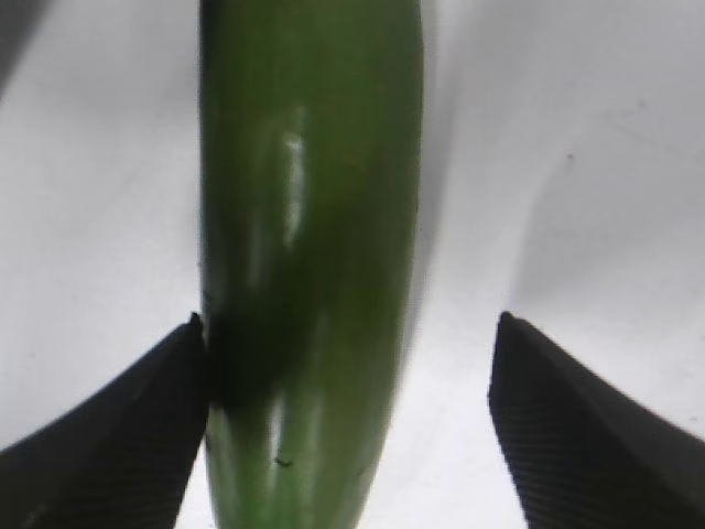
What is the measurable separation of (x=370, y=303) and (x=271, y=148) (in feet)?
0.12

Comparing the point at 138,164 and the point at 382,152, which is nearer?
the point at 382,152

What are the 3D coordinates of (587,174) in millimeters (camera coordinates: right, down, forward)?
(56, -17, 131)

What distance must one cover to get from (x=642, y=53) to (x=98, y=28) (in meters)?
0.13

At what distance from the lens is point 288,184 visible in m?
0.10

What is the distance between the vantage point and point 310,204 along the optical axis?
0.324 ft

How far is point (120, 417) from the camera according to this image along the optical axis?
8.0cm

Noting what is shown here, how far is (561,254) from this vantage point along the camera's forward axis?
13.7 cm

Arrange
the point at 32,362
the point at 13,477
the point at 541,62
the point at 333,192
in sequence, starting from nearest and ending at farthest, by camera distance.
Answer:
the point at 13,477
the point at 333,192
the point at 541,62
the point at 32,362

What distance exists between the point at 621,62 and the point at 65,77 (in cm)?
13.8

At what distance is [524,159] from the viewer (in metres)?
0.13

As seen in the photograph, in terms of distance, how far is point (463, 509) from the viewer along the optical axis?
161 millimetres

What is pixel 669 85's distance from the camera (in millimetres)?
123

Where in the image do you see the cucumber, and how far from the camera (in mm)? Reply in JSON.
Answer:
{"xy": [310, 220], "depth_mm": 100}

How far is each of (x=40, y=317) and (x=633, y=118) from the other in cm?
17.2

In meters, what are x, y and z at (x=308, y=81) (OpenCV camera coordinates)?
(-0.008, -0.028, 0.094)

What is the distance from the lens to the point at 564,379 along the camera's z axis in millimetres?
91

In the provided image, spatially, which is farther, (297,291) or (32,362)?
(32,362)
